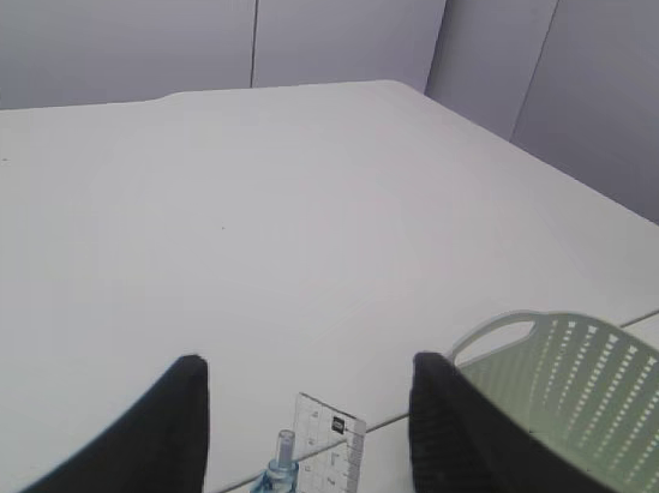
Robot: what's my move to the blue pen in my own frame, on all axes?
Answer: left by 0.012 m, down by 0.077 m, forward by 0.055 m
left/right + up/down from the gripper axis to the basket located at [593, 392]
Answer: right by 0.184 m, down by 0.156 m
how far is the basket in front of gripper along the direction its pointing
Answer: about 0.221 m
